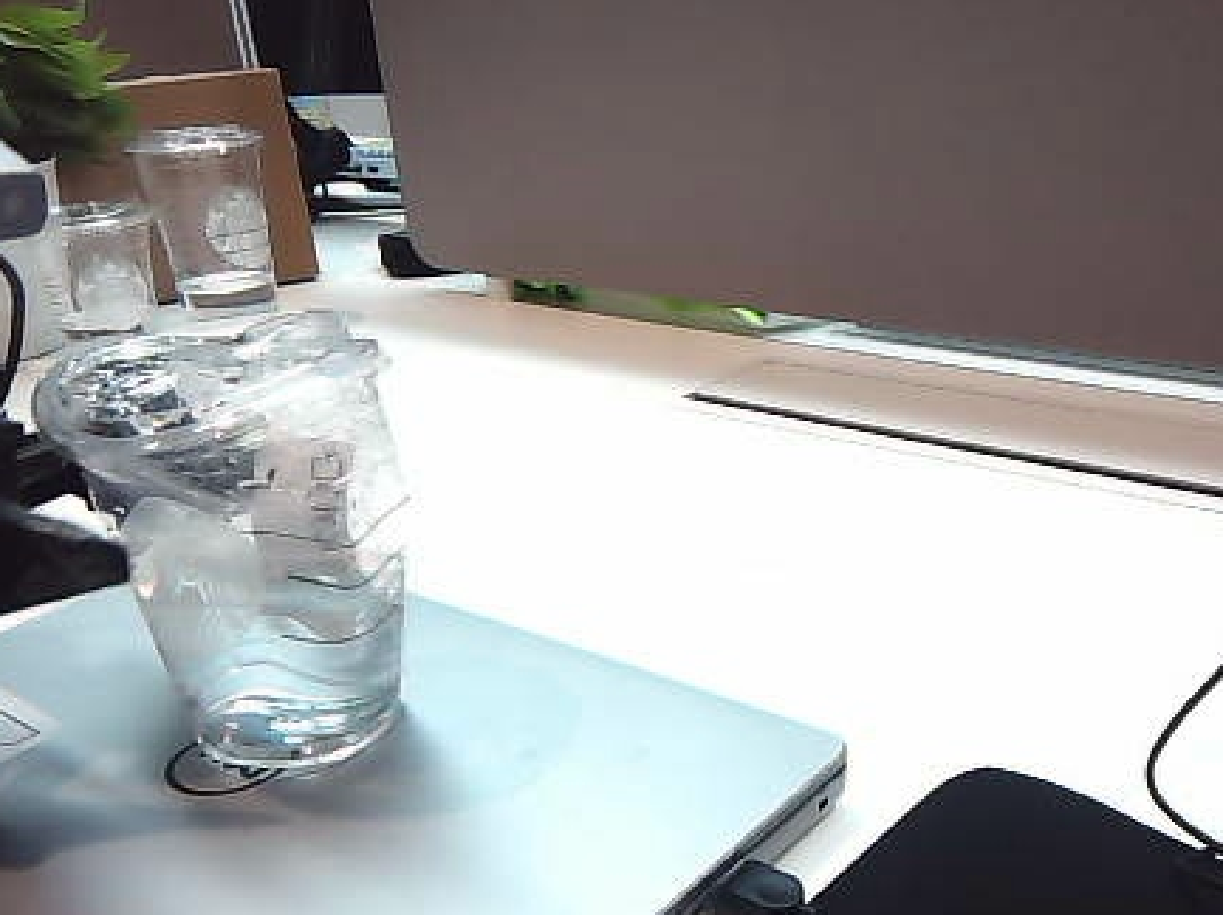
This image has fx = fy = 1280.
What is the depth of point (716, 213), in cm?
87.4
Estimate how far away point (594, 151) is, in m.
0.920
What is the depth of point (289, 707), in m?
0.388
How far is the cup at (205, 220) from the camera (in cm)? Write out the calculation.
Actual size ≈ 7.5 cm
Edge pixels: (159, 225), (263, 214)
Apparent size = sqrt((263 - 159)^2 + (225 - 214)^2) = 105 px
Depth = focal length * actual size / apparent size = 1280 * 7.5 / 105 = 91.4 cm
